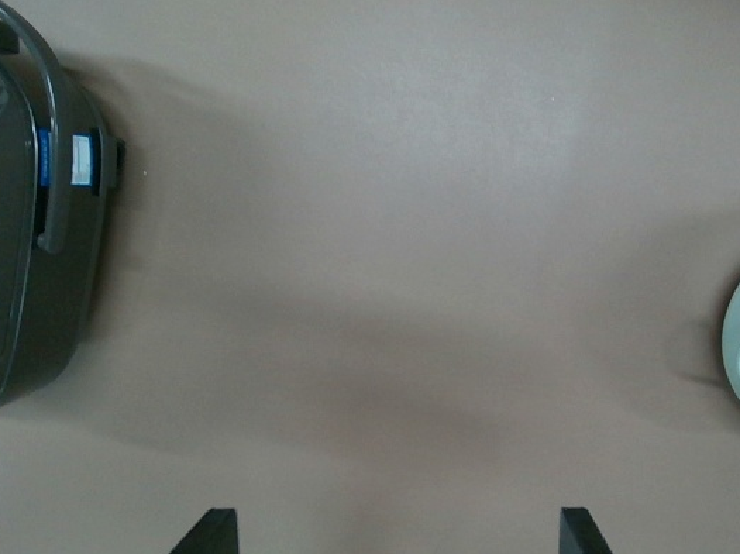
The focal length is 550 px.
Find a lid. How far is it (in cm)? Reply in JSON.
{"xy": [4, 116], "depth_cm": 42.8}
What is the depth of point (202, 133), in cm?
57.2
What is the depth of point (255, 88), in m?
0.56
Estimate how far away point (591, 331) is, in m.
0.61
